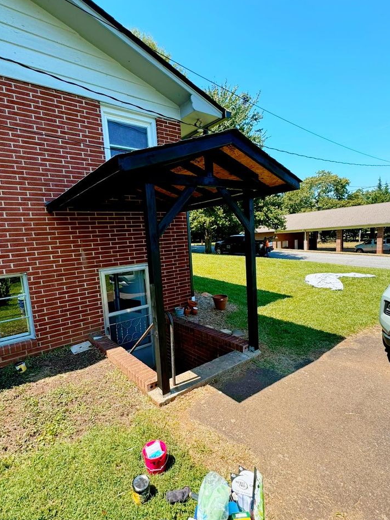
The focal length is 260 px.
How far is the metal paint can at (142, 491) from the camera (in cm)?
212.5
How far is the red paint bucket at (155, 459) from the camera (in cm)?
237.7
